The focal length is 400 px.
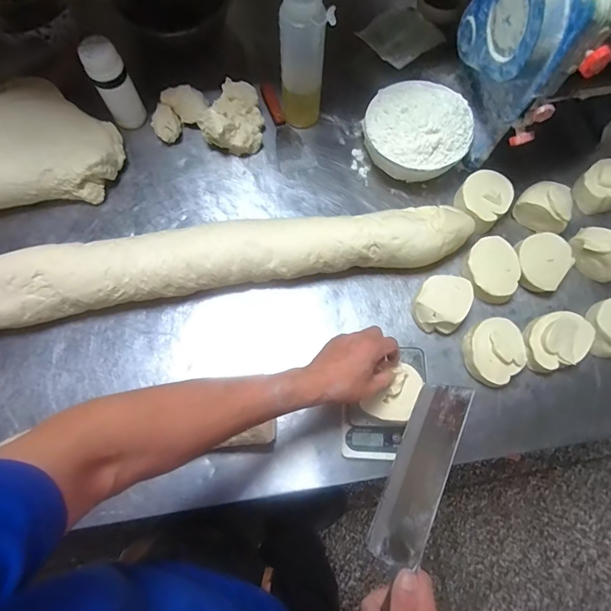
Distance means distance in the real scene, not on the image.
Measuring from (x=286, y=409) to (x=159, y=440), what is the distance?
13.9cm

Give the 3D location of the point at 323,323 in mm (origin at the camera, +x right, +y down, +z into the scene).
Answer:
(31, 31, 707)

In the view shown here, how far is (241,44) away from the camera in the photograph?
2.954 feet

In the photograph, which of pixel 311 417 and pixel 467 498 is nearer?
pixel 311 417

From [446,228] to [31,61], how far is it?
0.860m

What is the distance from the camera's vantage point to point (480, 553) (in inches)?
53.25

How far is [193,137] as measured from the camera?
79.2 cm

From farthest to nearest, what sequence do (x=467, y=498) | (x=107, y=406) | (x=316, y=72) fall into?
(x=467, y=498) > (x=316, y=72) > (x=107, y=406)

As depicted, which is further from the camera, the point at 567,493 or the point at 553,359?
the point at 567,493

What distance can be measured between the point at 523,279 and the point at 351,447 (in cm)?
41.7

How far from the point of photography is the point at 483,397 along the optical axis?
66.7cm

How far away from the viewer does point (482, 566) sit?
1.343m

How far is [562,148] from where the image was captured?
796 millimetres

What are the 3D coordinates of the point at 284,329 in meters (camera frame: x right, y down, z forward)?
(-0.038, 0.043, 0.710)

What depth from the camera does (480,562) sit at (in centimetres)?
134.7

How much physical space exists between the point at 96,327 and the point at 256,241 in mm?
316

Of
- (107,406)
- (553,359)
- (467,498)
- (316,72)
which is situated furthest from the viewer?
(467,498)

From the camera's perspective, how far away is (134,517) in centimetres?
60.8

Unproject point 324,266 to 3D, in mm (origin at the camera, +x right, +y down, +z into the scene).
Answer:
(31, -65, 667)

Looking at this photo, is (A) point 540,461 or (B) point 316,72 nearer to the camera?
(B) point 316,72

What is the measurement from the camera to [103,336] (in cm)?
68.5

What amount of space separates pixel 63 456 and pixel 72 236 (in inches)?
23.60

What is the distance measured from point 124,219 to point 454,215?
0.591 metres
